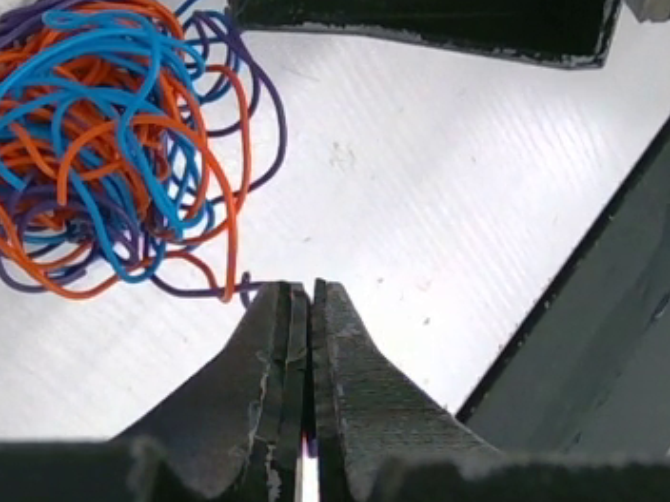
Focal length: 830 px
<question>please estimate depth for point column 132, row 33
a: 19.0 cm
b: 9.0 cm
c: 2.1 cm
d: 4.3 cm</question>
<answer>a: 19.0 cm</answer>
<question>Calculate the distance from point column 235, row 360 to point column 31, row 212.
a: 19.8 cm
b: 11.0 cm
c: 35.5 cm</question>
<answer>b: 11.0 cm</answer>
<question>Depth estimate for point column 235, row 360, please.
a: 40.9 cm
b: 20.5 cm
c: 10.3 cm
d: 81.5 cm</question>
<answer>c: 10.3 cm</answer>
